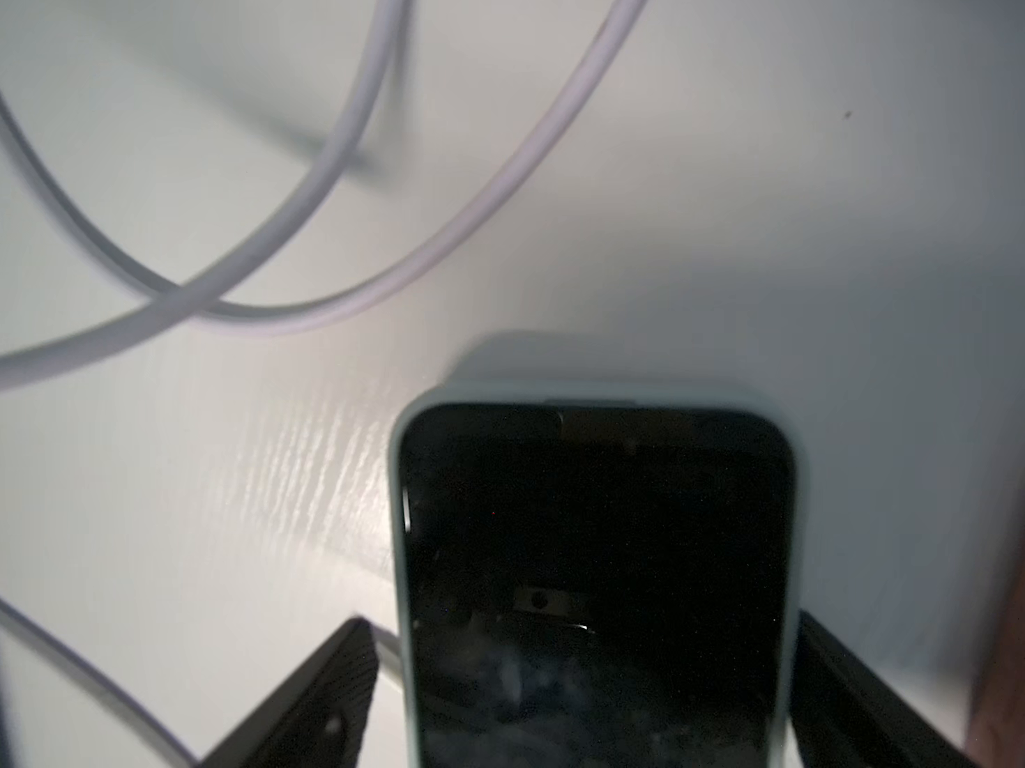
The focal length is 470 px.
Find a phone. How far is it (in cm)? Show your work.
Position in the image: (597, 522)
Endpoints: (397, 576), (796, 576)
Apparent size = 796 − 397 = 399 px
True size ≈ 7.5 cm
Distance from the camera = focal length × true size / apparent size = 470 × 7.5 / 399 = 8.8 cm
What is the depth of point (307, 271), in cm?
9.5
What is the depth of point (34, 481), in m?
0.116
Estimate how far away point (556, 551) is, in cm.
8.8
